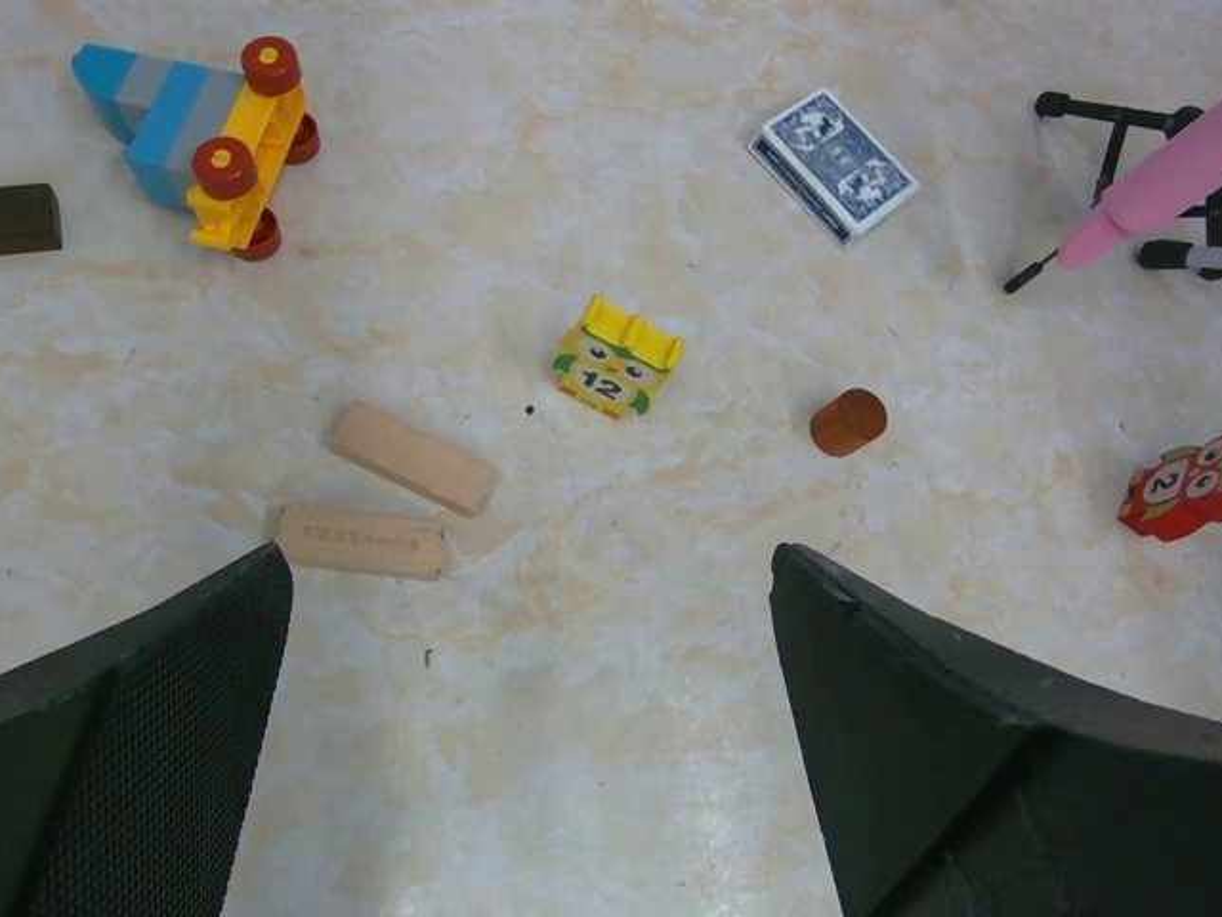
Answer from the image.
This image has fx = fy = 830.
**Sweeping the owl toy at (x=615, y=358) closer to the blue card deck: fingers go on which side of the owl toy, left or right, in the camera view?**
left

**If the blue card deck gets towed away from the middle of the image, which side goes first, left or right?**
right

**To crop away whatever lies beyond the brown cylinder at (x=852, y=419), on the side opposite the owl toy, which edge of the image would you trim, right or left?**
right

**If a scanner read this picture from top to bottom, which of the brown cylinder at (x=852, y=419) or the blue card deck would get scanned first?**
the blue card deck

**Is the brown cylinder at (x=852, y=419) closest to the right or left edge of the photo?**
right

